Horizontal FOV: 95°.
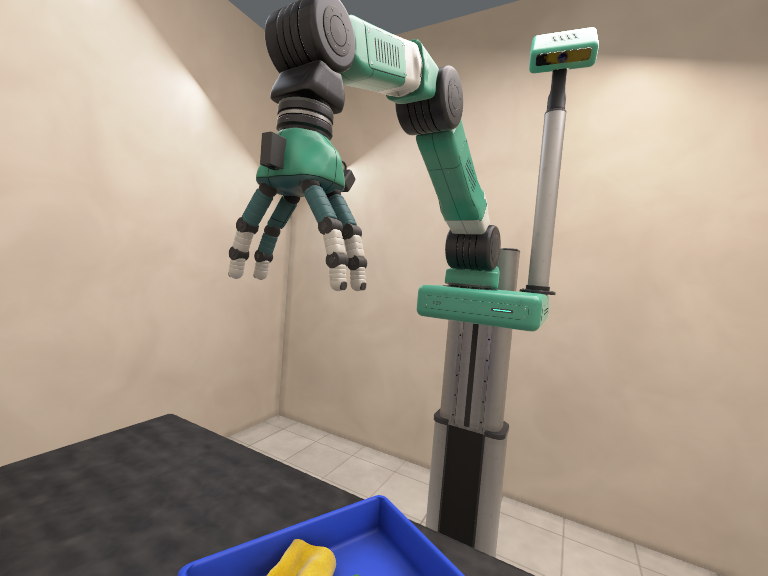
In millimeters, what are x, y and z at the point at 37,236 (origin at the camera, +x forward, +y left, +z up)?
(1436, 1415, 210)

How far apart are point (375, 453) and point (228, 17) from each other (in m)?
2.822

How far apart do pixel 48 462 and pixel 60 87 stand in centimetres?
155.4

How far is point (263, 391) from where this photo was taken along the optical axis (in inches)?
102.15

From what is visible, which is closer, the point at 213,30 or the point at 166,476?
the point at 166,476

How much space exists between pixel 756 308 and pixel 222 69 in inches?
114.93

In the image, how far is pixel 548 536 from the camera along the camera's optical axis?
166.3 centimetres

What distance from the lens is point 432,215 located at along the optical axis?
2137mm

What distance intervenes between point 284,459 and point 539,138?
2.336m

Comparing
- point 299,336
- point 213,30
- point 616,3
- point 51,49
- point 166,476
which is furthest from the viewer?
point 299,336

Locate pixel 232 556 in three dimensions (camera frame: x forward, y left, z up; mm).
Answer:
(447, 193, -342)

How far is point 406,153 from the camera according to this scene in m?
2.218

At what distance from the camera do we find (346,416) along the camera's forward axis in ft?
8.028

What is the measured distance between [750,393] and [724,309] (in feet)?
1.176

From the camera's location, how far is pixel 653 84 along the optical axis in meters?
1.620

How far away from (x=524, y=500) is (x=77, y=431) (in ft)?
7.344

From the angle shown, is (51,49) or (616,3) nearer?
(51,49)

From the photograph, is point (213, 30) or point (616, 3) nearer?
point (616, 3)

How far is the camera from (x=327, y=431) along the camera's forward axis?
8.289 feet

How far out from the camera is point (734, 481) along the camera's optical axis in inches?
58.84

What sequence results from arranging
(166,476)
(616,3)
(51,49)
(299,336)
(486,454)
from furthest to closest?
(299,336) → (616,3) → (51,49) → (486,454) → (166,476)

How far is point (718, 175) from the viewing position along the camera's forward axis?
59.60 inches

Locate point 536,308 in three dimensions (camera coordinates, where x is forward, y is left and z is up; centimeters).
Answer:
(74.8, -32.5, -4.4)
